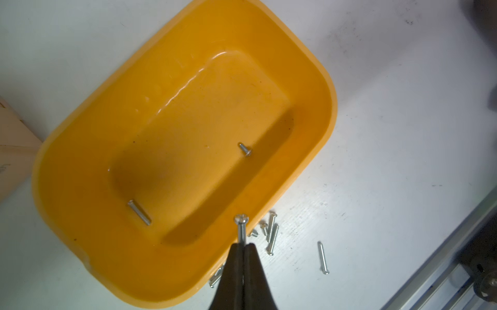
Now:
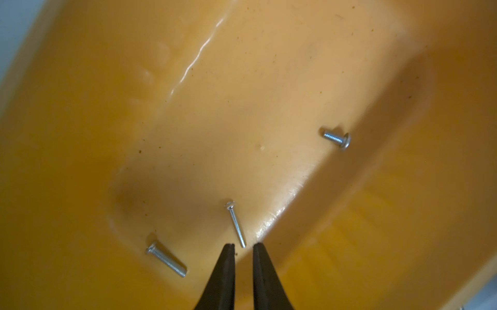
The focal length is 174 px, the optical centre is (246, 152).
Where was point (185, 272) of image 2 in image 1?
[149, 223]
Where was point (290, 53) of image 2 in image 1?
[227, 99]
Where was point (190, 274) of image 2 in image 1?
[153, 226]
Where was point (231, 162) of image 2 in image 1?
[189, 154]
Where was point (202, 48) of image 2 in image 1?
[180, 90]
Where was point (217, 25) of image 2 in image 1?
[189, 80]
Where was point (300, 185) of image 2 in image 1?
[229, 171]
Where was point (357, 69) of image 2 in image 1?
[262, 111]
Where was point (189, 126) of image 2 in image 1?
[166, 130]
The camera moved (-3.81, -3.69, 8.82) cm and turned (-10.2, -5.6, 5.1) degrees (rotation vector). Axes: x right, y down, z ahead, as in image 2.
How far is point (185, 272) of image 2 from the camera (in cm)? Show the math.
Same point in image 1: (149, 223)
Lens distortion: small, but non-square pixels can throw off triangulation
Depth by eye ≈ 12.8 cm
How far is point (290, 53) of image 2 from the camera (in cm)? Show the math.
Same point in image 1: (227, 99)
Lens distortion: small, but non-square pixels can throw off triangulation
Depth by eye ≈ 11.2 cm
